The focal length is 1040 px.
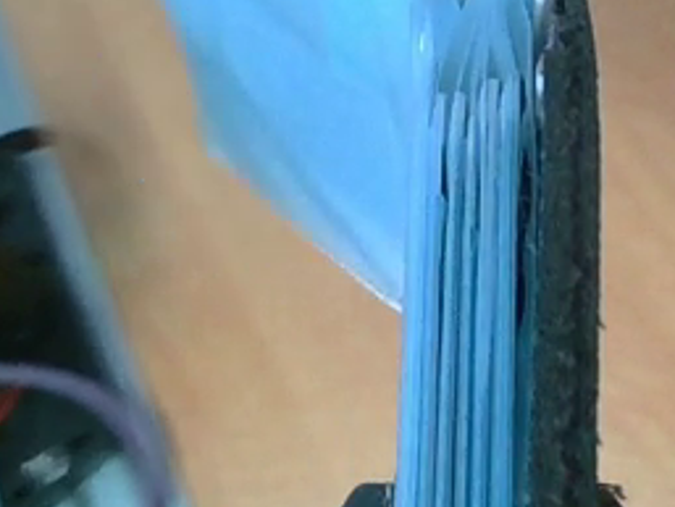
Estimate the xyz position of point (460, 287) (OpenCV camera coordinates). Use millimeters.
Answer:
(9, 2, 73)

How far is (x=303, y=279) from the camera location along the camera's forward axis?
0.432m

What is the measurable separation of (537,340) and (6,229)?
49.9 cm

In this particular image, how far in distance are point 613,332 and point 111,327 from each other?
23.8 centimetres

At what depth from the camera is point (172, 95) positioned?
517 millimetres

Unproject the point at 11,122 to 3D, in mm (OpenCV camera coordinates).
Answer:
(-174, -72, 579)

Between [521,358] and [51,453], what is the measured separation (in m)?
0.426

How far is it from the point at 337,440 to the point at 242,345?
65mm

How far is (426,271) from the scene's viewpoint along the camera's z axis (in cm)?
7.4

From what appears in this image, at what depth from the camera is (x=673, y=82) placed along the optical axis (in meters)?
0.362

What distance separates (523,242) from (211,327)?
0.388m

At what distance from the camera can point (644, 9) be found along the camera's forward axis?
1.243 feet

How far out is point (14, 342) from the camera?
0.490 metres

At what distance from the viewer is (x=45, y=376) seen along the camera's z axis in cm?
47.5

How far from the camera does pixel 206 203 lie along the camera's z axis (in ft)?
1.571

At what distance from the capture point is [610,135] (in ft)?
1.216

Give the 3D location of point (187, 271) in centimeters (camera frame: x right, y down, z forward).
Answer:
(-6.5, 0.7, 47.2)
